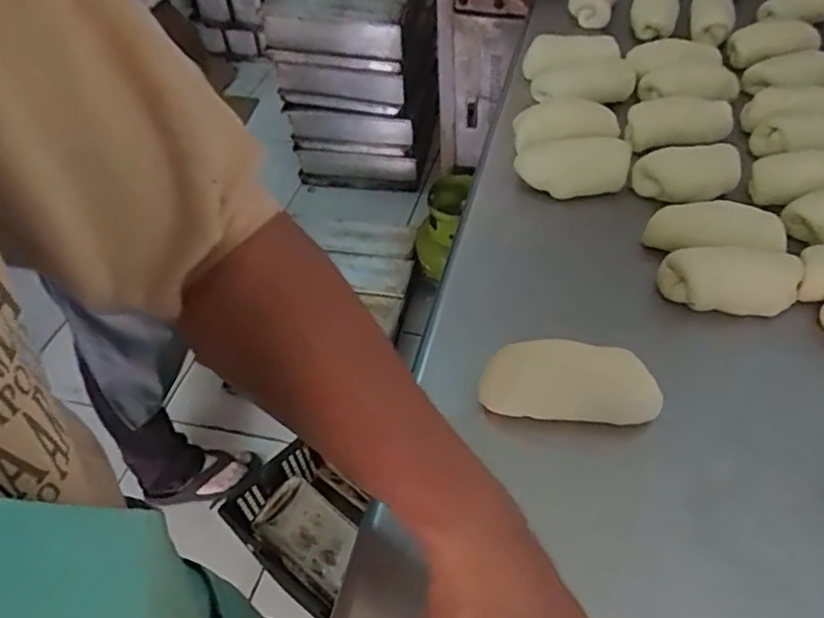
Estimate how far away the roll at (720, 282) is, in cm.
53.7
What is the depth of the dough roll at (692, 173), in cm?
62.4
